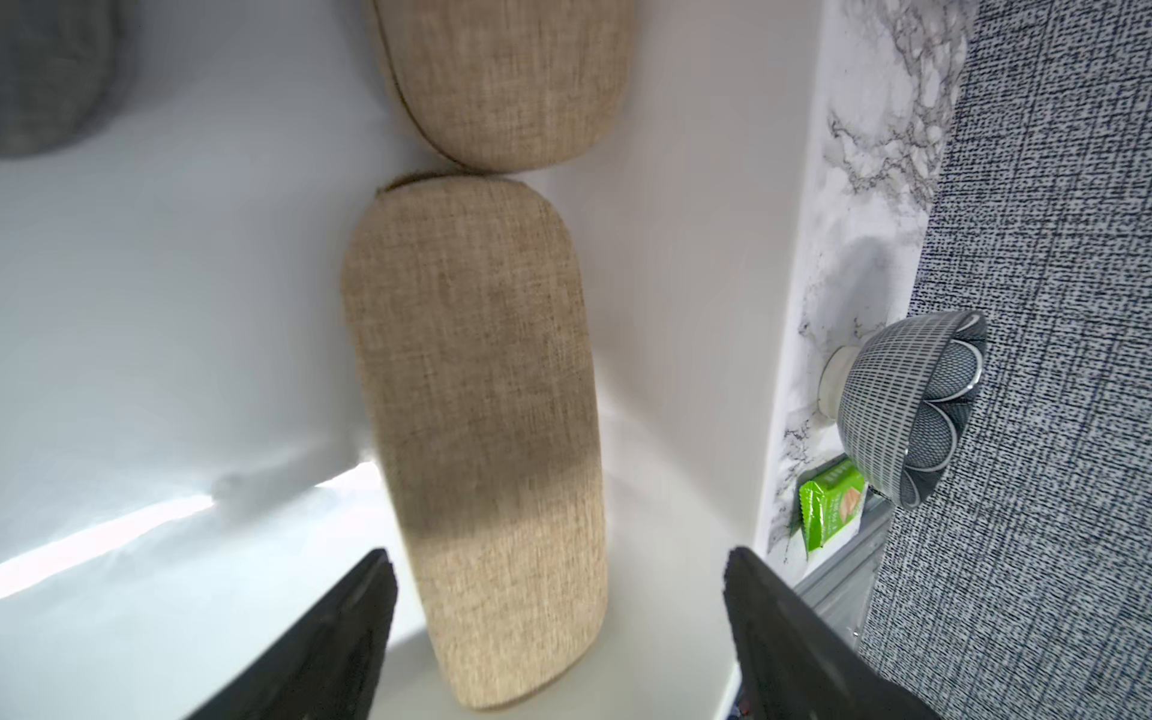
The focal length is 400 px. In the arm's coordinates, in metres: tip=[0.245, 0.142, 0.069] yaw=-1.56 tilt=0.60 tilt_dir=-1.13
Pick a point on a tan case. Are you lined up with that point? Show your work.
Tan case: at (480, 405)
Going straight down, the gripper lands at: (525, 529)
Gap right in the picture ≈ -0.012 m
Gap up in the picture ≈ 0.037 m
Picture right, in the arm's axes = (cos(yaw), sin(yaw)) = (cos(-1.56), sin(-1.56)) = (0.011, -1.000)
Picture up, in the arm's axes = (-sin(yaw), cos(yaw)) = (1.000, 0.011)
Move = gap right * picture right + gap up * picture up = -0.012 * (0.011, -1.000) + 0.037 * (1.000, 0.011) = (0.037, 0.012) m
Target = tip + move = (0.245, 0.142) + (0.037, 0.012) = (0.282, 0.154) m
Distance to move = sqrt(0.037^2 + 0.012^2) = 0.039 m
Lined up (within 0.02 m)? 0.039 >= 0.02, so no
